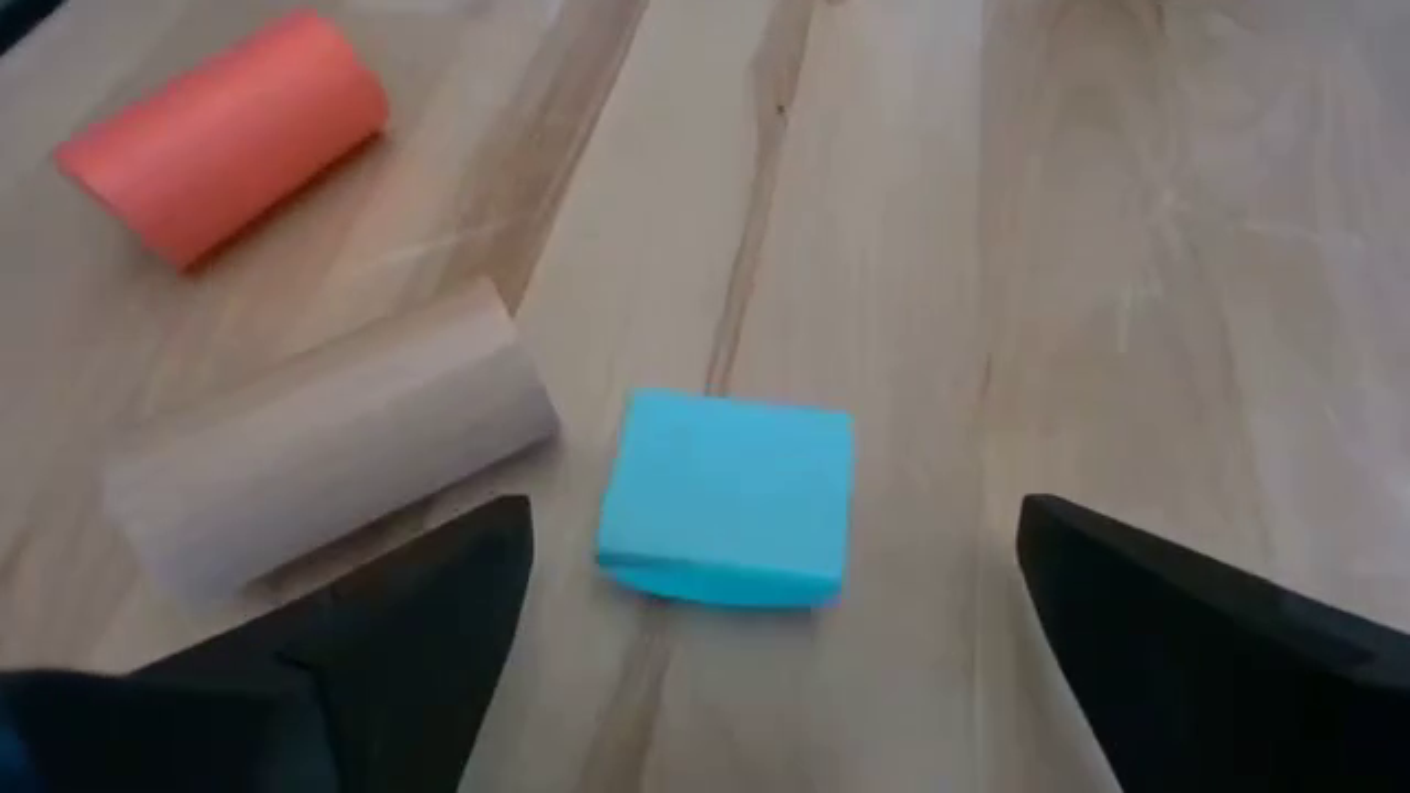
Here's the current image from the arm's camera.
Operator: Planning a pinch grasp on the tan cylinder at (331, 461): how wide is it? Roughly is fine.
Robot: 1 inch
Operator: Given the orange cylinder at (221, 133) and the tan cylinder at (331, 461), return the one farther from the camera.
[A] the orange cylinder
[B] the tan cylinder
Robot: A
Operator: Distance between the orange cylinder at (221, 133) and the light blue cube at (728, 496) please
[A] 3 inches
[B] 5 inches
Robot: B
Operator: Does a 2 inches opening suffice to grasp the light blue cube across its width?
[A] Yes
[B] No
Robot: A
